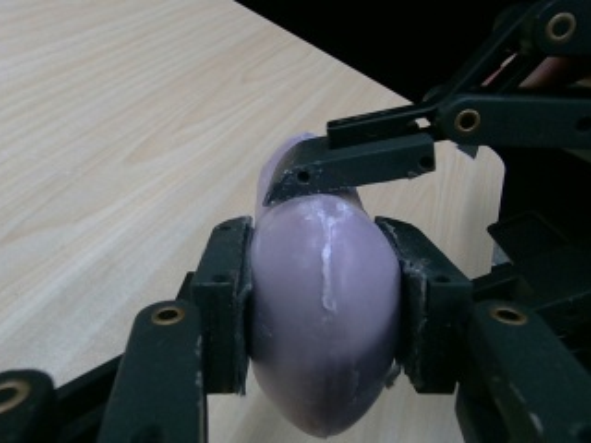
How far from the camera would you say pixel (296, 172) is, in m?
About 0.085 meters
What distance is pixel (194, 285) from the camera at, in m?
About 0.073 meters
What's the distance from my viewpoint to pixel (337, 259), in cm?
About 7.4 centimeters
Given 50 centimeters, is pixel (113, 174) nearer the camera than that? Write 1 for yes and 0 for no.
1
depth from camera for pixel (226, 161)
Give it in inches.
About 11.8 inches
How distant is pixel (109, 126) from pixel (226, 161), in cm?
About 8.6 centimeters
